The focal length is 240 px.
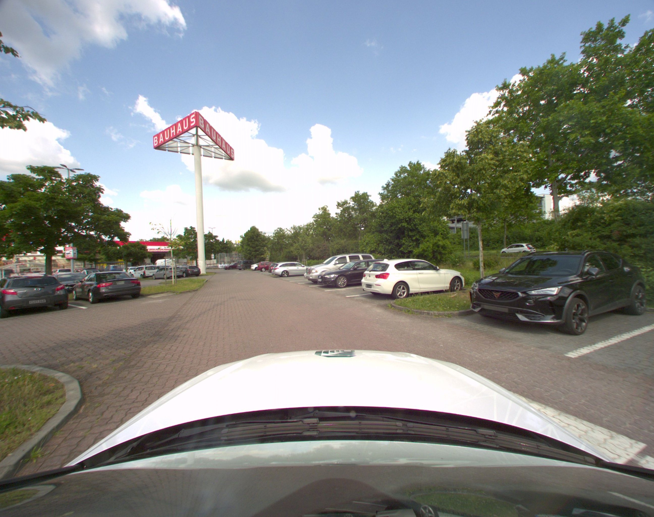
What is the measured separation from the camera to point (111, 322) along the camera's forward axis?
23.5ft

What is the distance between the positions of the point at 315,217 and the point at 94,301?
4896 cm

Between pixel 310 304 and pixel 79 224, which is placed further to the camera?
pixel 79 224

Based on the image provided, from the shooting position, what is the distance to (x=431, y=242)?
18.6 m

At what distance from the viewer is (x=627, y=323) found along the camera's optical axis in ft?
16.1

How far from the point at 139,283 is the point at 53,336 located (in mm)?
6654

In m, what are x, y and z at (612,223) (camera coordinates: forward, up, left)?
(9.85, 1.32, -11.32)

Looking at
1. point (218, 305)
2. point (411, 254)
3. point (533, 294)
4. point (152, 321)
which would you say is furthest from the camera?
point (411, 254)

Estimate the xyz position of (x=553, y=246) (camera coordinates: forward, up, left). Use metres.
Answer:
(11.71, 0.49, -10.63)

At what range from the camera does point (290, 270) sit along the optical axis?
2387 centimetres

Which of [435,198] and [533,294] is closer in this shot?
[533,294]

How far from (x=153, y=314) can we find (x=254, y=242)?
5216 cm

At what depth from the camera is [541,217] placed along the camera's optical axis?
3577cm

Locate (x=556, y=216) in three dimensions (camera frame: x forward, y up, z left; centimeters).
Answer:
(1267, 205, -1163)

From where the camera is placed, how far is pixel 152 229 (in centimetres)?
1570

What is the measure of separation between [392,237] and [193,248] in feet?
103

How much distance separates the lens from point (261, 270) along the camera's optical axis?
129ft

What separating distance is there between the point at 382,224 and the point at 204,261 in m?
27.1

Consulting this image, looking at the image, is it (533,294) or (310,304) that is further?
(310,304)

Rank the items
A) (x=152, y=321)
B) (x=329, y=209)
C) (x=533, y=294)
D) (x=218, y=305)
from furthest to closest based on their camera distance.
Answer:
1. (x=329, y=209)
2. (x=218, y=305)
3. (x=152, y=321)
4. (x=533, y=294)

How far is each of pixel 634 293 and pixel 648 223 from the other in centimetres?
621

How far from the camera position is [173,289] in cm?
1428

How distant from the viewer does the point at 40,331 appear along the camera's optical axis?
6.61m
